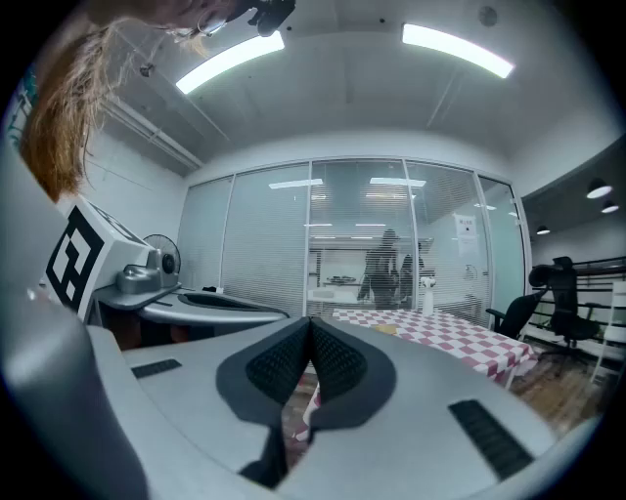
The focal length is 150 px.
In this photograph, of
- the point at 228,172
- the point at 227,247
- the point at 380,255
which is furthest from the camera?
the point at 228,172

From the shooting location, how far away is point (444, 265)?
1180mm

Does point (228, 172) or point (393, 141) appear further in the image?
point (228, 172)

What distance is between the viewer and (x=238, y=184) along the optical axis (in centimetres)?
180.0

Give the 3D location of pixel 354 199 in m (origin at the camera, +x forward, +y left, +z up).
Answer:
(1.459, -0.424, 0.485)

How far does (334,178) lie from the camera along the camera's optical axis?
1.539 m

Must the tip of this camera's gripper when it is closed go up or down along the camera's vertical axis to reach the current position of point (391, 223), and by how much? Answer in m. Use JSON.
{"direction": "up", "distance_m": 0.284}

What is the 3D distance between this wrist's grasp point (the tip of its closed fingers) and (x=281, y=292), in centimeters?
145.4

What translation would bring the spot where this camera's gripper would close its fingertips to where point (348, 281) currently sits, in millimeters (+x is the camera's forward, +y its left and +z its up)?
(1249, -340, -283)

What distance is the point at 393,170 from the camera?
1.421m

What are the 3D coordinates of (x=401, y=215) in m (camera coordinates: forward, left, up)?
(1.340, -0.884, 0.313)

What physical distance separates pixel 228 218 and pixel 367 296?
1.861 m

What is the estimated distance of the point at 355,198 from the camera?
4.781 ft

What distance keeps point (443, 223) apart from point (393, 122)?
149.5cm

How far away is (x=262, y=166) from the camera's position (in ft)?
5.706

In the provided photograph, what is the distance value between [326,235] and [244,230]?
3.207ft

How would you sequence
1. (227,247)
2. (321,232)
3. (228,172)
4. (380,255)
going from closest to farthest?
(380,255) < (321,232) < (227,247) < (228,172)

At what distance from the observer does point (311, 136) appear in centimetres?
169.1

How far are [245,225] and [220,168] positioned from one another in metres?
1.196

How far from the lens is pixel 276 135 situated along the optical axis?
1808mm

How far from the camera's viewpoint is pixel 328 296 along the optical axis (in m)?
1.371

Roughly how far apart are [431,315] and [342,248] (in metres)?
0.977

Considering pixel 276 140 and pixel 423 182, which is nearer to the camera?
pixel 423 182

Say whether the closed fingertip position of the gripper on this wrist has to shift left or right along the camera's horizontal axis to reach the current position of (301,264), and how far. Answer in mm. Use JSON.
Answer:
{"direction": "left", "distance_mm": 111}

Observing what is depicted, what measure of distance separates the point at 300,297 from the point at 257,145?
216.6 centimetres

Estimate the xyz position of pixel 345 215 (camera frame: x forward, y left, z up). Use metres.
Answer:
(1.453, -0.325, 0.315)
